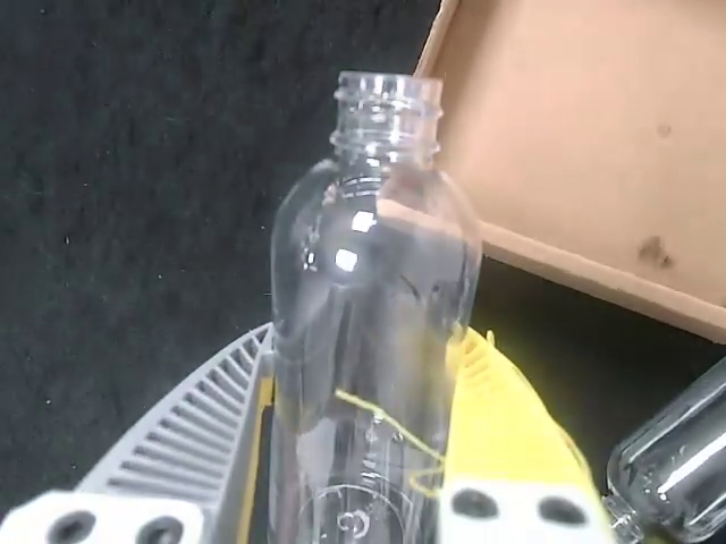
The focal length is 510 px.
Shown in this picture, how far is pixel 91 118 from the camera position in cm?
24.2

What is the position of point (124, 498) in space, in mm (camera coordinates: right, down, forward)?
(-32, 33, 74)

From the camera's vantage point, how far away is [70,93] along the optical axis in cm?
24.3

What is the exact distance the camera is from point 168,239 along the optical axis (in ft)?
0.78

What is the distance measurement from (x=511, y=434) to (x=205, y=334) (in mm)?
168

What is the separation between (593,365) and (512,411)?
0.14 meters

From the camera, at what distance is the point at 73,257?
23.9 centimetres

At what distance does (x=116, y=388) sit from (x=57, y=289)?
5.3 cm

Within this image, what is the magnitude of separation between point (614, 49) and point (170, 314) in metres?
0.23

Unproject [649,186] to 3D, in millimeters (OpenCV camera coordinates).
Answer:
(125, -33, 217)

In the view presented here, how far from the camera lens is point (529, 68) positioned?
0.22m

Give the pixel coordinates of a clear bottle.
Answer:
(374, 261)

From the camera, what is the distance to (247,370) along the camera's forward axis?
0.357 feet

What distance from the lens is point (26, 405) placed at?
0.24 metres

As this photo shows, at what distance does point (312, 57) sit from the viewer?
0.774 ft
